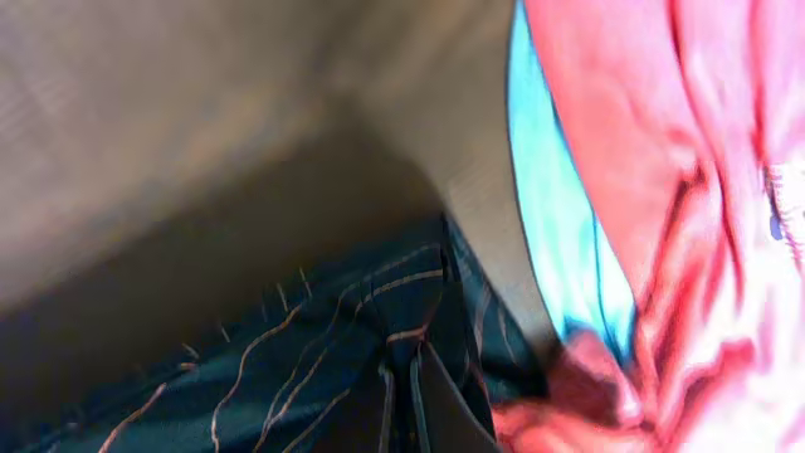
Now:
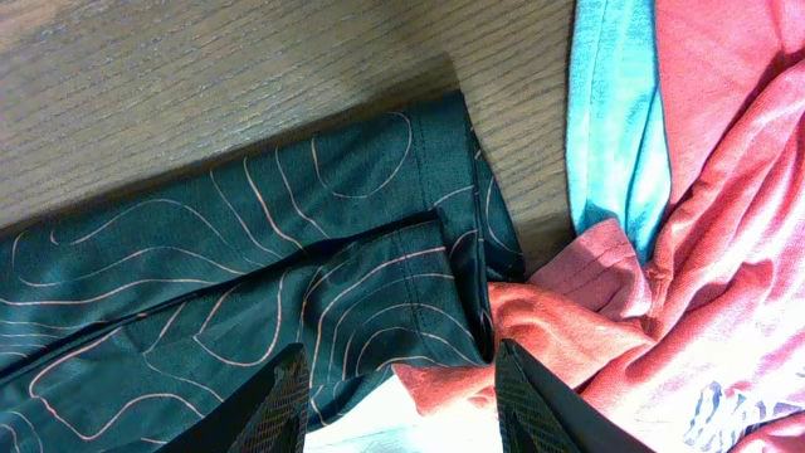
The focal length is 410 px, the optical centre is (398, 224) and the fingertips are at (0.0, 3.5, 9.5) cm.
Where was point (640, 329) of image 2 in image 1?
[642, 433]
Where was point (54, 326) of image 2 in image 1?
out of view
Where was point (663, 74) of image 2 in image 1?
[596, 206]
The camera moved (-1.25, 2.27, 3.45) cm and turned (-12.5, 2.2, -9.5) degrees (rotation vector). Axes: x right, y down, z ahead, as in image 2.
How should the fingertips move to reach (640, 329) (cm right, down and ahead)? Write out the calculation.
In image 1: (642, 433)
Lens distortion: small
With the camera's turn undone = (642, 433) rotated by (12.5, -2.2, 9.5) degrees = (575, 359)
Shift in x = 575 − 640 = -65 px
Pixels from centre = 575 − 398 = 177 px
Depth = (focal length × move right − pixels from centre × move ahead) / shift = (410 × (-1.25) − 177 × 3.45) / (-65) = (-512.5 − 610.65) / (-65) = -1123.15 / (-65) = 17.3 cm
Right of the camera = (x − centre x) × depth / focal length = (640 − 398) × 17.3 / 410 = 10.2 cm
Down from the camera = (y − centre y) × depth / focal length = (329 − 224) × 17.3 / 410 = 4.4 cm
Offset = (right, down, depth) − fingertips = (10.2, 4.4, 17.3) − (0.0, 3.5, 9.5) = (10.2, 0.9, 7.8) cm
Between the fingers? no
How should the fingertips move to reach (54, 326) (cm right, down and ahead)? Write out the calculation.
In image 1: out of view, so can't triangulate
Depth by eye ≈ 18.1 cm
Right of the camera ≈ -15.4 cm
Down from the camera ≈ 4.6 cm
Offset = (right, down, depth) − fingertips = (-15.4, 4.6, 18.1) − (0.0, 3.5, 9.5) = (-15.4, 1.1, 8.6) cm
Between the fingers? no
